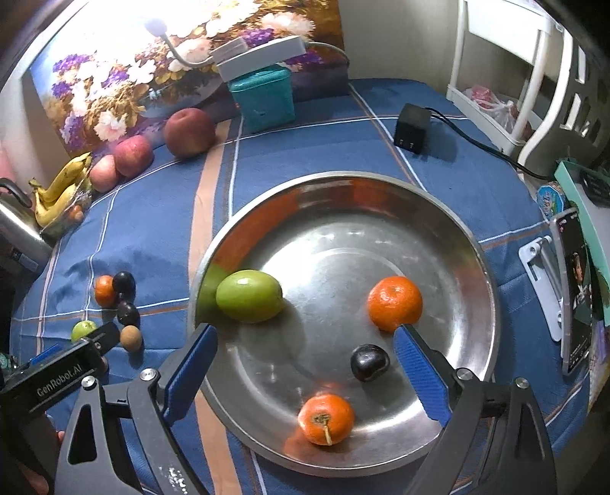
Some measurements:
pixel <280, 322> range from camera ... 18.2 cm.
farther item, pixel <355, 74> vs the metal plate at <473, 244> ... Pixel <355, 74>.
closer to camera (pixel <290, 111> vs pixel <228, 395>) ... Pixel <228, 395>.
camera-nearest of pixel <482, 152> and pixel <342, 294> ... Pixel <342, 294>.
